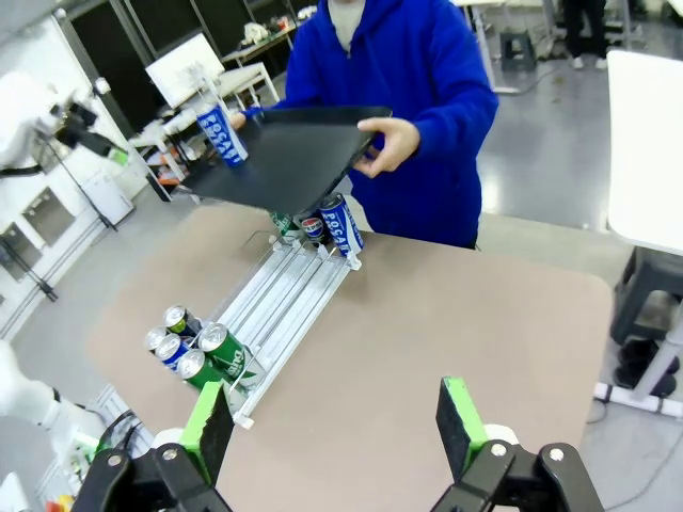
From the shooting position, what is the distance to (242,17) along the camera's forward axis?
457.7cm

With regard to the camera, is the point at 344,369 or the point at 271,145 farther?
the point at 271,145

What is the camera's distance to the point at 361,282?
0.738 meters

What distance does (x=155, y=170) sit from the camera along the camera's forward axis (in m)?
3.667

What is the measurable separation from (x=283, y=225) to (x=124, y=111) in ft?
13.726

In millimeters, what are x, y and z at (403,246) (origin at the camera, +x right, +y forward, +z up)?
(121, 760, 39)

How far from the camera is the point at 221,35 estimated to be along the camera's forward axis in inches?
174.60

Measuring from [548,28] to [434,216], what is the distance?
4.085 m

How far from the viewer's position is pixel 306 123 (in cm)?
72.3

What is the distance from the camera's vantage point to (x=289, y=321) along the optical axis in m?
0.725

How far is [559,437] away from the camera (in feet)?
1.391

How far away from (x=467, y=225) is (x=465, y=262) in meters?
0.307

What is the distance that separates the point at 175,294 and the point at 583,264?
169.6 cm

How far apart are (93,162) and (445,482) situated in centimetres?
461.1

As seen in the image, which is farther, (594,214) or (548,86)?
(548,86)

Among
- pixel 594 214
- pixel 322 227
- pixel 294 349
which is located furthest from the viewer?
pixel 594 214

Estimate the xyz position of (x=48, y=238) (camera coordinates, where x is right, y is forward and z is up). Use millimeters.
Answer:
(-3253, 3428, 311)

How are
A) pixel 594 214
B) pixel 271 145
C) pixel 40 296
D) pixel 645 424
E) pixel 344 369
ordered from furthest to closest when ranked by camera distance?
pixel 40 296 → pixel 594 214 → pixel 645 424 → pixel 271 145 → pixel 344 369

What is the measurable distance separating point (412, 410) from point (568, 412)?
0.225 m

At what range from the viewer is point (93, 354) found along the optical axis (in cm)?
88.9

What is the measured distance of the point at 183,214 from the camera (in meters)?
3.319

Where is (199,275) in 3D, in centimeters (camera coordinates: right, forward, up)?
(-36.6, 94.7, -2.4)

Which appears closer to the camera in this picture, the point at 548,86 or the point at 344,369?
the point at 344,369
